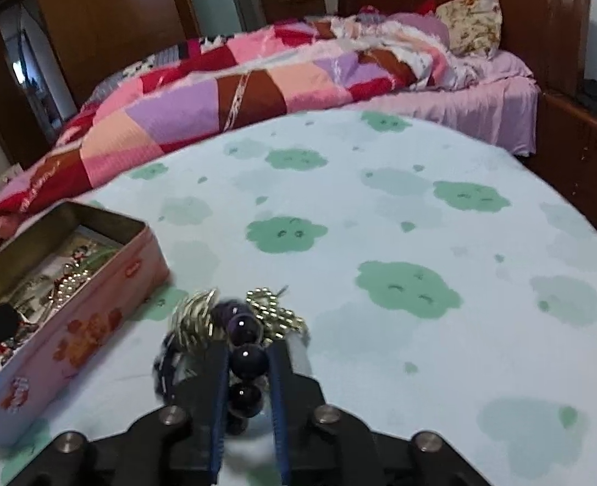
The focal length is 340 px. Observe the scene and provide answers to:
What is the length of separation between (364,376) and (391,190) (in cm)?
17.6

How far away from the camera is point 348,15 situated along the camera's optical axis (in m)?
2.182

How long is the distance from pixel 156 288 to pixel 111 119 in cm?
77.8

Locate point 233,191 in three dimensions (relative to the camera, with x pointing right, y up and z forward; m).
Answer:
(-0.064, 0.052, 0.332)

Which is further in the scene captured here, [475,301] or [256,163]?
[256,163]

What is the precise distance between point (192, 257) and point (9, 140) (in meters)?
3.654

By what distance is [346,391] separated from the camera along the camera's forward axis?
0.163 m

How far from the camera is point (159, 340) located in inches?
7.98

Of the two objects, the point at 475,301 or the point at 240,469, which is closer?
the point at 240,469

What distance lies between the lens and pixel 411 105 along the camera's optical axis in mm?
912

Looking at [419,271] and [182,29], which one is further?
[182,29]

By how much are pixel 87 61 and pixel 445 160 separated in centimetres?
332.2

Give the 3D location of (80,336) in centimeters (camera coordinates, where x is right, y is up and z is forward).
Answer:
(-14.3, -6.1, 18.3)

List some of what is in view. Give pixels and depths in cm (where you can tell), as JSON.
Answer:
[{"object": "cloud-print tablecloth", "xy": [391, 230], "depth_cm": 25.3}, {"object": "bracelet", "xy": [247, 358]}]

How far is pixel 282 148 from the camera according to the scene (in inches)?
14.90

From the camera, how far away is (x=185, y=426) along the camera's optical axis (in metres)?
0.069

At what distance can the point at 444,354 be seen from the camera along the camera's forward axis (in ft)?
0.556

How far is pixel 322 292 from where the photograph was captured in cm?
21.8
